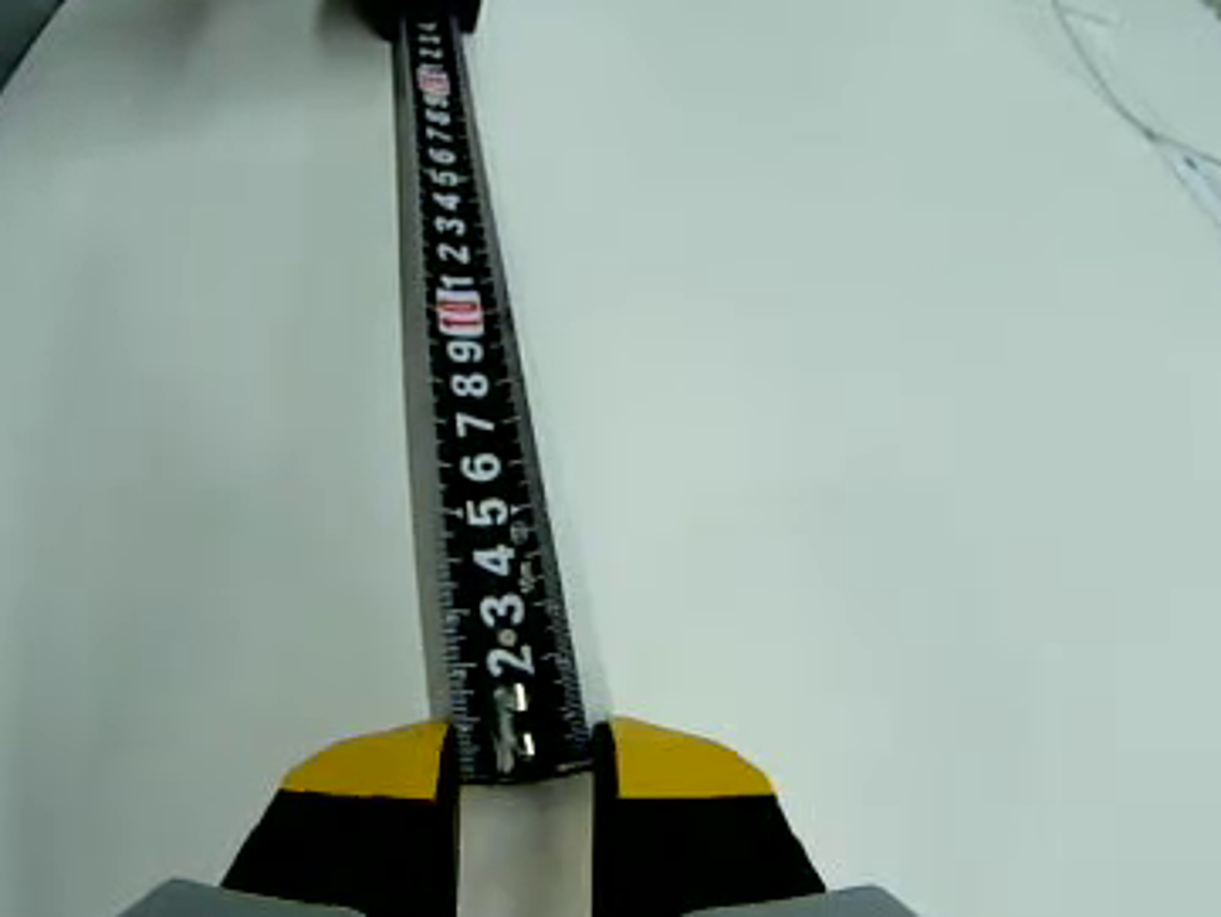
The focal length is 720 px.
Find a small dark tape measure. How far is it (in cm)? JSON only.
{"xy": [502, 607], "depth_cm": 12.2}
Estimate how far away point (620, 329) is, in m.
0.180
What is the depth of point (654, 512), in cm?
15.4
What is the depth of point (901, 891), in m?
0.106
